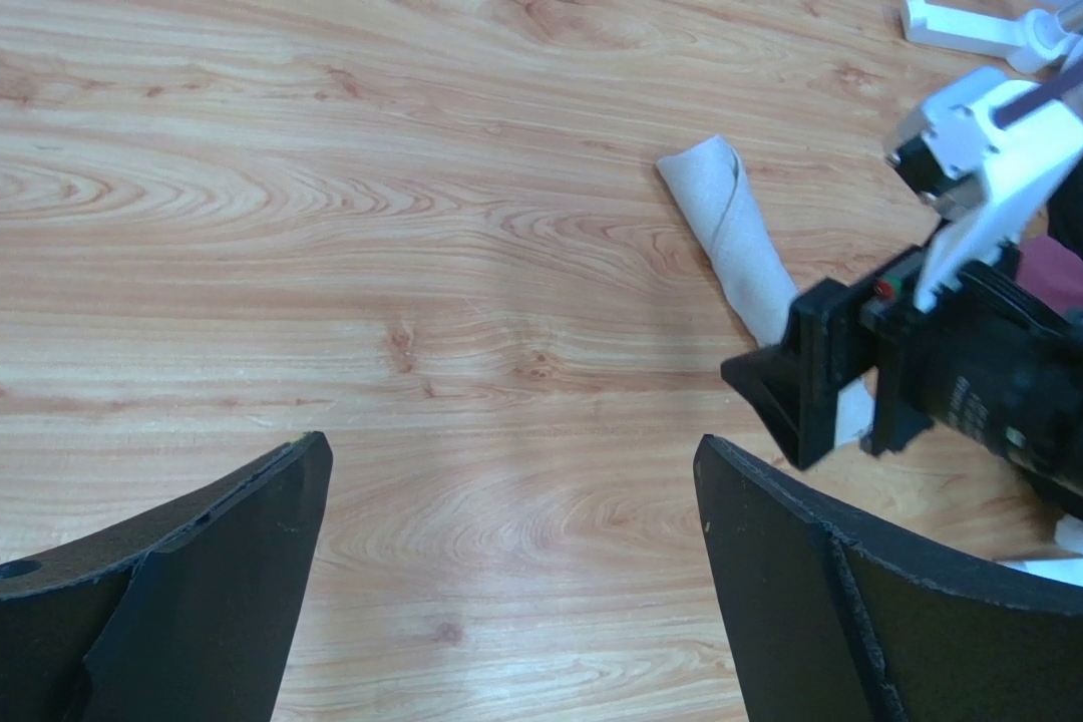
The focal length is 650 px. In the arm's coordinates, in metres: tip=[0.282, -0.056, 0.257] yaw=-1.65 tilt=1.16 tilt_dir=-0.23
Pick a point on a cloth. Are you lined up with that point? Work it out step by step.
Cloth: pixel (704, 173)
Spot straight below the gripper: (378, 504)
Offset right in the image ≈ 0.218 m
Offset up in the image ≈ 0.241 m
Image right, in the arm's axes = (cos(yaw), sin(yaw)) = (cos(-1.65), sin(-1.65)) = (-0.079, -0.997)
Image up, in the arm's axes = (-sin(yaw), cos(yaw)) = (0.997, -0.079)
Move = offset right × image right + offset up × image up = 0.218 × (-0.079, -0.997) + 0.241 × (0.997, -0.079) = (0.223, -0.236) m
Goal = tip + move = (0.282, -0.056) + (0.223, -0.236) = (0.505, -0.292) m
Length of the move = √(0.223² + (-0.236)²) = 0.325 m
Lined up (within 0.02 m)? 0.325 ≥ 0.02, so no
